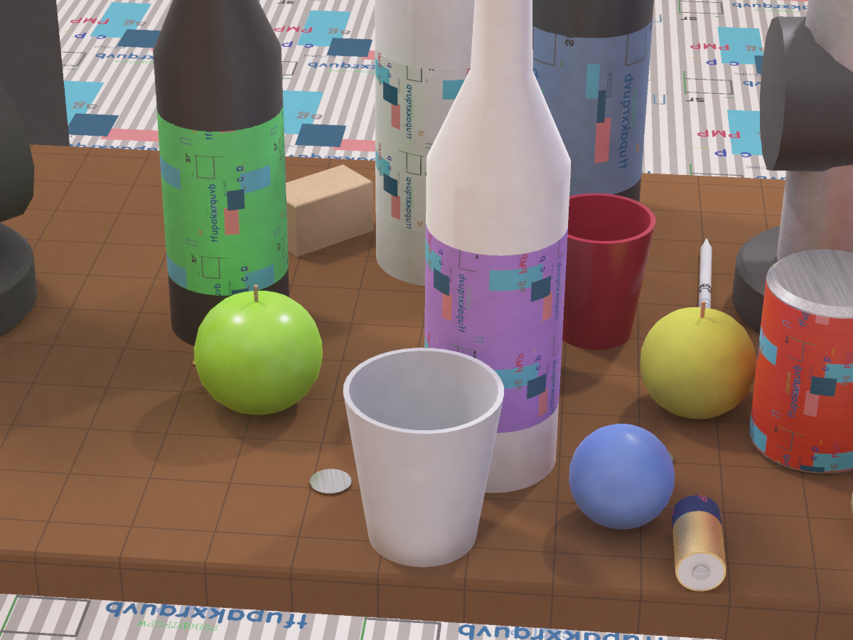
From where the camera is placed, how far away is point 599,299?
1.175 meters

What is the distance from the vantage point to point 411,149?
1222 mm

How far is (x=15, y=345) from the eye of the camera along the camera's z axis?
1198 millimetres

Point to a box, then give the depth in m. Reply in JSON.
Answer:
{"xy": [328, 209], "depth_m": 1.300}

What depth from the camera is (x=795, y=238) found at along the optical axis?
1198 mm

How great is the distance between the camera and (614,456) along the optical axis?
3.296 feet

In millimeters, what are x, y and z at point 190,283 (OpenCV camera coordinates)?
(-146, -23, 1176)

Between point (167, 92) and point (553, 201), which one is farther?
point (167, 92)

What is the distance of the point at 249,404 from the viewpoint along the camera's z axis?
1.103 metres

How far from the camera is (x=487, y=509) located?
105.1cm

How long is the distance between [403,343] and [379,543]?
22.1cm

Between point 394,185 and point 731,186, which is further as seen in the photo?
point 731,186

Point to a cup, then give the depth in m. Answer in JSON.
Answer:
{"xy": [604, 268], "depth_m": 1.161}

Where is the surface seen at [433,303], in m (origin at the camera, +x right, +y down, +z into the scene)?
(0.004, -0.009, 1.027)

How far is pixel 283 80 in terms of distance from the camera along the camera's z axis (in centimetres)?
337.3

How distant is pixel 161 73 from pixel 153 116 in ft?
7.035

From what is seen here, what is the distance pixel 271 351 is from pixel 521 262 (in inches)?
6.90

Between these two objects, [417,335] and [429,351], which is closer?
[429,351]

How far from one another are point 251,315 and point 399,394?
0.395ft
